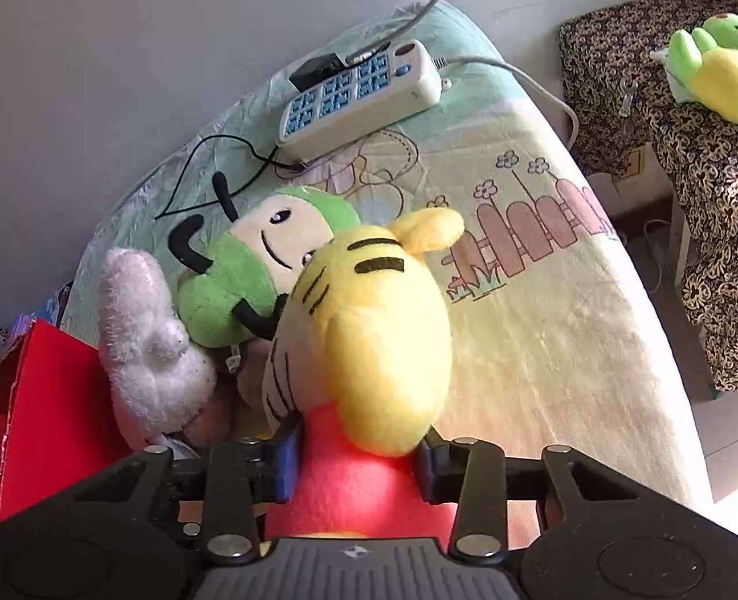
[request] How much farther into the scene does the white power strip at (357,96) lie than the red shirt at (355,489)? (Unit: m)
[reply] 0.266 m
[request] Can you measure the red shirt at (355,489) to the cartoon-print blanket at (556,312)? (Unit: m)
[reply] 0.161 m
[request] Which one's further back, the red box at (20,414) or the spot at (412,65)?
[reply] the spot at (412,65)
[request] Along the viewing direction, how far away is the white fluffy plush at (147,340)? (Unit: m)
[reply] 0.224 m
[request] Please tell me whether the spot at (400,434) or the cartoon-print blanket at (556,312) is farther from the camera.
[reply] the cartoon-print blanket at (556,312)
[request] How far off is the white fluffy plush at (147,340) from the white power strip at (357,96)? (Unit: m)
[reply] 0.285 m
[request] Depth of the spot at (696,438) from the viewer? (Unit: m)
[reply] 0.153 m
